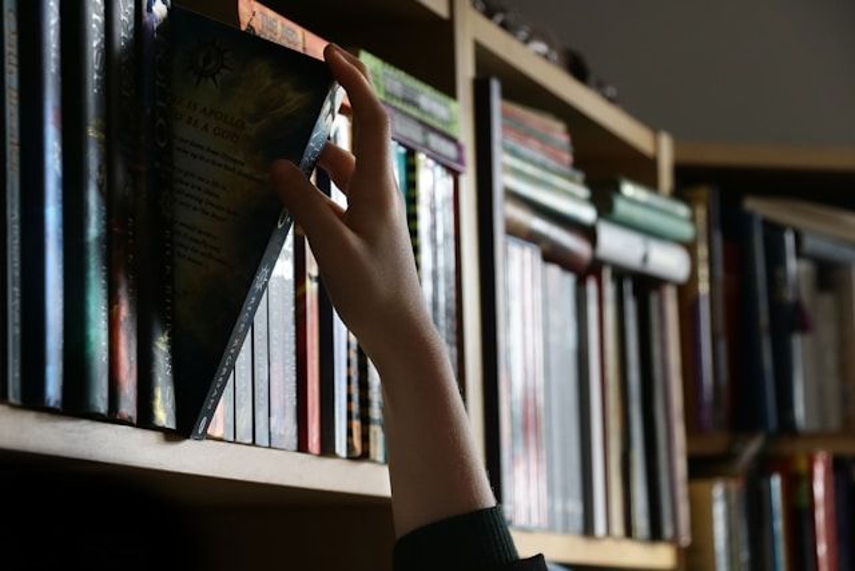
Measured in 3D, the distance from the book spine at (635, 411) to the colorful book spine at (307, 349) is 0.59 m.
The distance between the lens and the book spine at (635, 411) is 2.00 m.
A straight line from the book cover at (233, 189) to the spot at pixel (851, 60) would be 1.39 m long.
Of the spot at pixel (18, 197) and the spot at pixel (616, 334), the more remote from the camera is the spot at pixel (616, 334).
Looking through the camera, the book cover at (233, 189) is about 1.33 m away.
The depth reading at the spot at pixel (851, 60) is 2.60 m.
